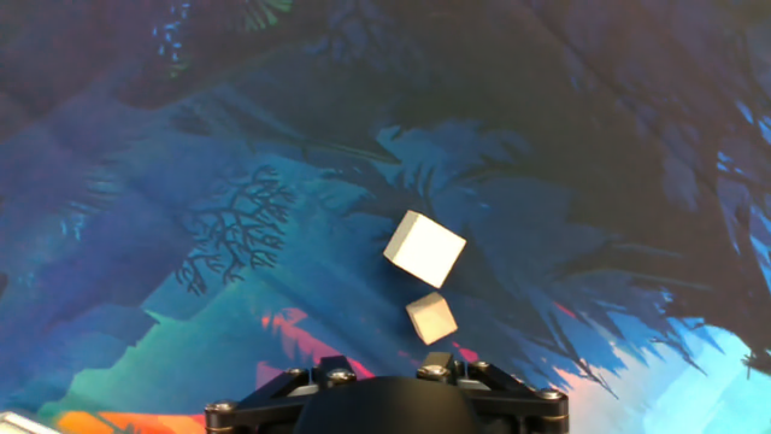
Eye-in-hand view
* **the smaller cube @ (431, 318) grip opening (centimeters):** 2.3
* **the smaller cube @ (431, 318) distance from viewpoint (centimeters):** 30.6
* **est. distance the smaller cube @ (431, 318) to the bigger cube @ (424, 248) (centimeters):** 4.3
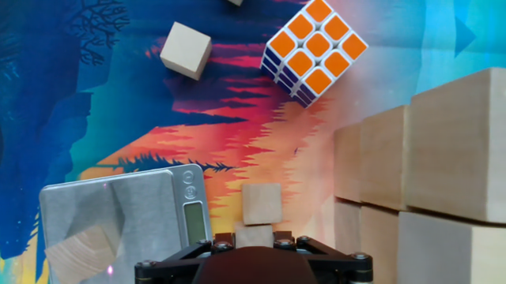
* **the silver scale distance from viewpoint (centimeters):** 28.3
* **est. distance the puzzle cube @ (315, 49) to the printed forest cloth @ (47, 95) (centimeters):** 22.0
